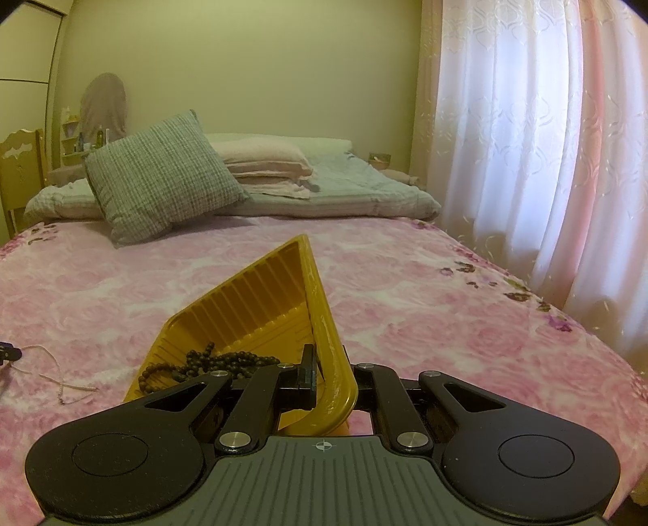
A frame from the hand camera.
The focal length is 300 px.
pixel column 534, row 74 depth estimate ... 34.5 inches
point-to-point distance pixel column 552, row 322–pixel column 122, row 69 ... 102.3 inches
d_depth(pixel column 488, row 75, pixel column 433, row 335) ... 30.3 inches
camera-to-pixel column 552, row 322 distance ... 16.8 inches
